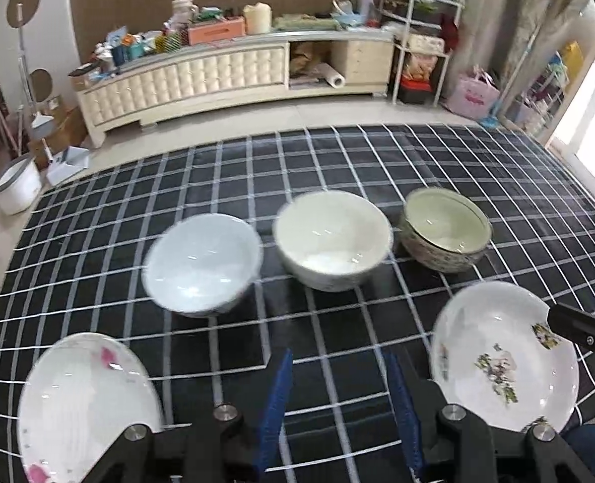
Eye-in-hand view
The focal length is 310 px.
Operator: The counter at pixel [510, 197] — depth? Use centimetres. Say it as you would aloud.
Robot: forty-one centimetres
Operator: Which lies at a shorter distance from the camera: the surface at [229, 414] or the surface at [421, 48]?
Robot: the surface at [229, 414]
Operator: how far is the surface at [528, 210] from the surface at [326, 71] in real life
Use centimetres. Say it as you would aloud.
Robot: one hundred fifty-two centimetres
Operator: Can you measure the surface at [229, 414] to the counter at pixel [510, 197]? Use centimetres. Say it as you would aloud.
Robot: fifty-one centimetres
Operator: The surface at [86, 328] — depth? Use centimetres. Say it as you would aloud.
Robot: twenty-eight centimetres
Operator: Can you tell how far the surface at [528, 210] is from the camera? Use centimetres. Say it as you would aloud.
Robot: thirty-nine centimetres
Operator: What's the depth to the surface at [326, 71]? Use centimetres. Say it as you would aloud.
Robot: one hundred fifty-eight centimetres
